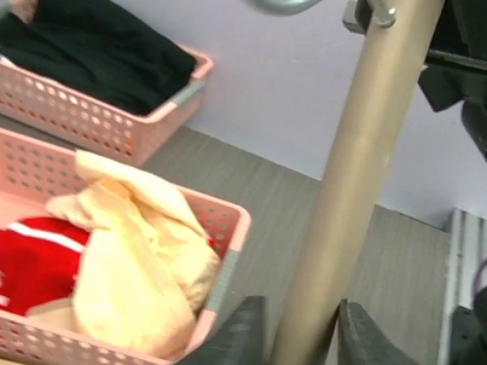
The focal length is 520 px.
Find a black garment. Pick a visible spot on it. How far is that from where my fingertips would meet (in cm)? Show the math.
Where the fingertips would meet: pixel (295, 312), depth: about 14.9 cm
Black garment: pixel (85, 44), depth: about 73.4 cm
Forward = object depth - fingertip depth = 73.4 - 14.9 = 58.5 cm
Right of the fingertips: about -30.7 cm
Down from the fingertips: about -30.9 cm
Straight-line distance = sqrt(forward^2 + right^2 + down^2) = sqrt(58.5^2 + (-30.7)^2 + (-30.9)^2) = 72.9 cm
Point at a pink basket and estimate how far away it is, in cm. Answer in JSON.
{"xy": [11, 171], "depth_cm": 57.1}
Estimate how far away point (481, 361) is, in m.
0.534
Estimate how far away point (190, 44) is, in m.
0.767
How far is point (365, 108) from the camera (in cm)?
12.2
